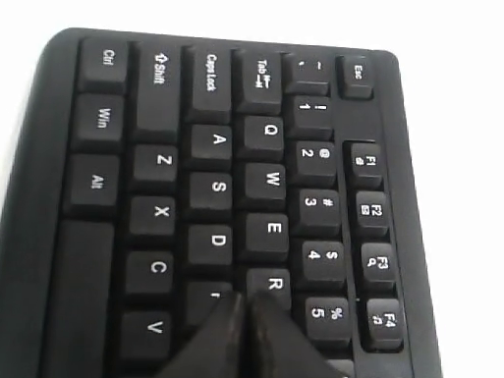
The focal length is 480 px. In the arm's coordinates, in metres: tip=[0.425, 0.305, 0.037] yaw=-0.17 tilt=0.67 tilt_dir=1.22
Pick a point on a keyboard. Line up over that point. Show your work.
Keyboard: at (190, 169)
Going straight down, the gripper lands at: (231, 353)
Gap right in the image ≈ -0.015 m
Gap up in the image ≈ 0.060 m
Image right, in the arm's axes = (cos(yaw), sin(yaw)) = (cos(-0.17), sin(-0.17)) = (0.986, -0.169)
Image up, in the arm's axes = (-sin(yaw), cos(yaw)) = (0.169, 0.986)
Move = gap right * image right + gap up * image up = -0.015 * (0.986, -0.169) + 0.060 * (0.169, 0.986) = (-0.005, 0.062) m
Goal = tip + move = (0.425, 0.305) + (-0.005, 0.062) = (0.420, 0.367) m
Distance to move = sqrt((-0.005)^2 + 0.062^2) = 0.062 m
Lined up already (within 0.02 m)? 0.062 >= 0.02, so no
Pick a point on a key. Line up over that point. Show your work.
Key: at (91, 174)
Going straight down, the gripper lands at: (231, 353)
Gap right in the image ≈ -0.047 m
Gap up in the image ≈ 0.056 m
Image right, in the arm's axes = (cos(yaw), sin(yaw)) = (cos(-0.17), sin(-0.17)) = (0.986, -0.169)
Image up, in the arm's axes = (-sin(yaw), cos(yaw)) = (0.169, 0.986)
Move = gap right * image right + gap up * image up = -0.047 * (0.986, -0.169) + 0.056 * (0.169, 0.986) = (-0.037, 0.063) m
Goal = tip + move = (0.425, 0.305) + (-0.037, 0.063) = (0.388, 0.368) m
Distance to move = sqrt((-0.037)^2 + 0.063^2) = 0.073 m
Lined up already (within 0.02 m)? 0.073 >= 0.02, so no
